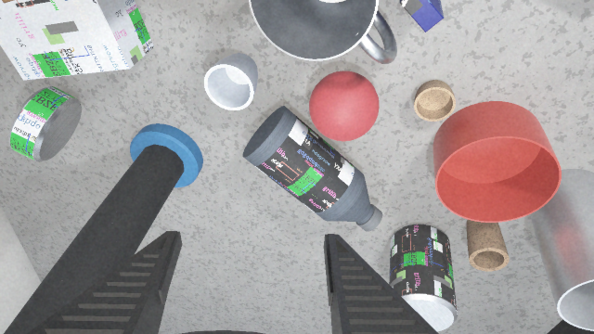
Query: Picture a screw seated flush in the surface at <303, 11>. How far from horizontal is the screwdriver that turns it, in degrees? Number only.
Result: 6
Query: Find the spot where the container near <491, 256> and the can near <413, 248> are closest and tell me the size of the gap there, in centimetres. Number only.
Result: 2.3
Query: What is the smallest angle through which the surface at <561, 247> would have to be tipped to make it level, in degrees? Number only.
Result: 89
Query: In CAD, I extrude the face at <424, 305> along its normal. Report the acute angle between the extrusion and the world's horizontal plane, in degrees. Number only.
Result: 90
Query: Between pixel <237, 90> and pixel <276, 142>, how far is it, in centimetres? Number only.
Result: 7.5
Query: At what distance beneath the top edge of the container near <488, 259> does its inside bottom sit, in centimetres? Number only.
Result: 5.1
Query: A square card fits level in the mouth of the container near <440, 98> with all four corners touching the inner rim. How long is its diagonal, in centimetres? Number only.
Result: 3.3
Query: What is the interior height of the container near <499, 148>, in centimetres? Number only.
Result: 5.7
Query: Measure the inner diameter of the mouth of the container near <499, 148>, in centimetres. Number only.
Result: 10.3
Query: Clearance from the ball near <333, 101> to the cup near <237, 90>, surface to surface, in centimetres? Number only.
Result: 5.4
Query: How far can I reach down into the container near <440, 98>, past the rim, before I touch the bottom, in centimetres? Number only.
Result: 1.4
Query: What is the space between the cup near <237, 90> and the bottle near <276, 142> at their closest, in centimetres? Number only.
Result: 3.2
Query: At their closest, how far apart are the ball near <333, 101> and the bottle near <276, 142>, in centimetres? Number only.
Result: 1.6
